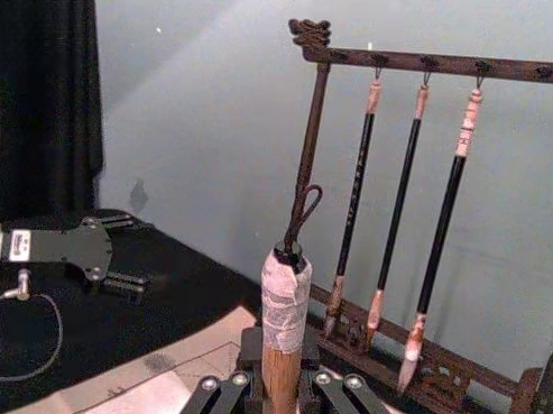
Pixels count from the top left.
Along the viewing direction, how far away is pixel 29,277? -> approximately 397 millimetres
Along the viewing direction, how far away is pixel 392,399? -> approximately 468 millimetres
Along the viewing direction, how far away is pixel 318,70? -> approximately 428 millimetres
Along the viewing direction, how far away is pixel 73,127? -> approximately 935 millimetres
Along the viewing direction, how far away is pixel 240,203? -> approximately 710 millimetres
